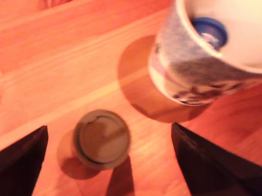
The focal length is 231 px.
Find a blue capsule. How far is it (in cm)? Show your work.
Position in the image: (209, 32)
Edge pixels: (197, 17), (226, 43)
Size in the image = √((226 − 197)² + (43 − 17)²) = 39 px
Actual size ≈ 3.2 cm
Depth = focal length × actual size / size in the image = 231 × 3.2 / 39 = 19.0 cm
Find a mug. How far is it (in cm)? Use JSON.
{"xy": [190, 63], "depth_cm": 14.3}
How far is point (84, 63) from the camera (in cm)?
20.4
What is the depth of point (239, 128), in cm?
19.5
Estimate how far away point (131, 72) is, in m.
0.205
